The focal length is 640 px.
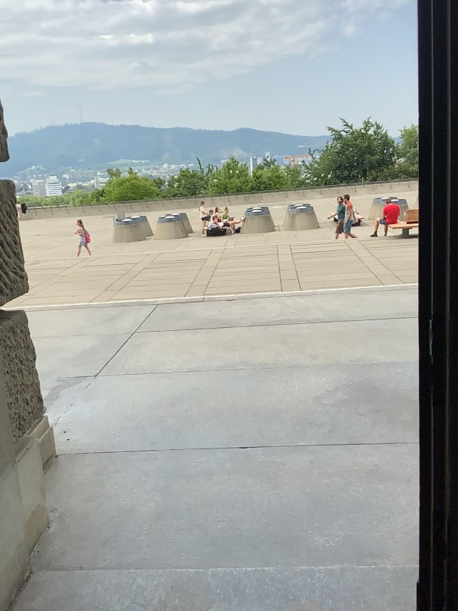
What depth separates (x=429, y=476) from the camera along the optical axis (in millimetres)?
1703

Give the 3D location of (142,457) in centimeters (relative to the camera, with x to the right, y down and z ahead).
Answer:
(-44, 78, 327)

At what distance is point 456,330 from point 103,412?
9.13 ft

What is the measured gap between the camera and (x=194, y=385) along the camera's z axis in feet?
14.5

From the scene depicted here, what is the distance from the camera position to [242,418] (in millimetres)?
3746

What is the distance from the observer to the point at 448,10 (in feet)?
4.67

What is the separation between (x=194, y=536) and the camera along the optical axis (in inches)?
99.3

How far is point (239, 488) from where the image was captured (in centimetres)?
289

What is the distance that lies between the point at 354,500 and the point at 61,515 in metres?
1.24

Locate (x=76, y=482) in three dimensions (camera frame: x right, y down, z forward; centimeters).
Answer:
(-72, 84, 302)

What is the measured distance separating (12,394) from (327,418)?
1896mm

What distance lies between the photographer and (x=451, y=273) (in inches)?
60.5

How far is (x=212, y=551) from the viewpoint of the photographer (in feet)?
7.91

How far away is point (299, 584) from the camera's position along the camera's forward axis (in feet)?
7.13

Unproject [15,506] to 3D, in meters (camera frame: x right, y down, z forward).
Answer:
(-0.78, 0.73, 2.31)
